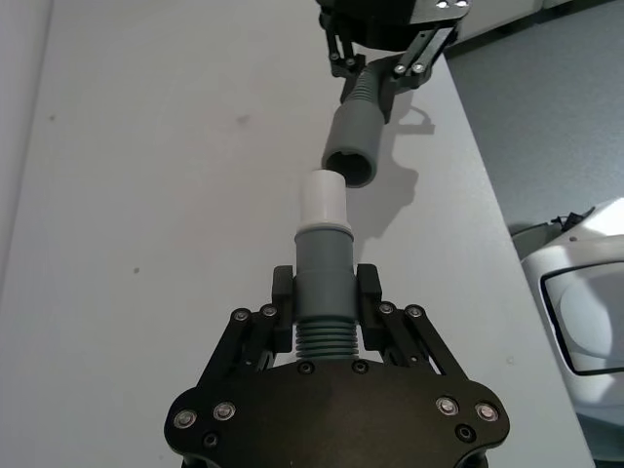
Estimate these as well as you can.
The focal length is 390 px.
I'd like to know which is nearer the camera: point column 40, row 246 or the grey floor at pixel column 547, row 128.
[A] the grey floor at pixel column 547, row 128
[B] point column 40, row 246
B
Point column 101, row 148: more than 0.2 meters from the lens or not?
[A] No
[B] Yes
B
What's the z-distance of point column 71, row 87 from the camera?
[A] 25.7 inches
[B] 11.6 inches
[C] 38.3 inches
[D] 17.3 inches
D
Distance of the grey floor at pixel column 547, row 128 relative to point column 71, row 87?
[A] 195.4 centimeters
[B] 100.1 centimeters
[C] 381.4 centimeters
B
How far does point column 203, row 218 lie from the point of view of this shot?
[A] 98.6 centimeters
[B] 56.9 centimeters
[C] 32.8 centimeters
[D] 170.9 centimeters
C
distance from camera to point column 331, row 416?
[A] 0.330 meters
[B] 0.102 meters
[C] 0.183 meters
B
